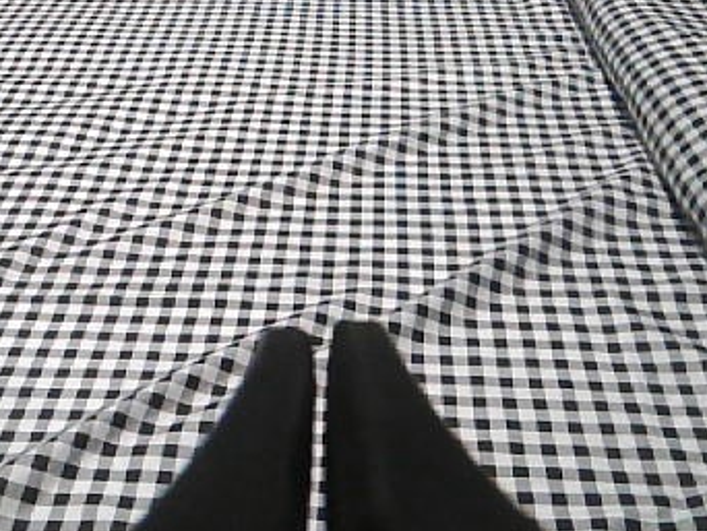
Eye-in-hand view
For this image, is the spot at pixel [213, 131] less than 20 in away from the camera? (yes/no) no
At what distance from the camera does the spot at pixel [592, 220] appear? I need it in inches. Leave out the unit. 35.6
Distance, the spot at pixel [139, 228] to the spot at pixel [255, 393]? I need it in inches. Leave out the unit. 32.6
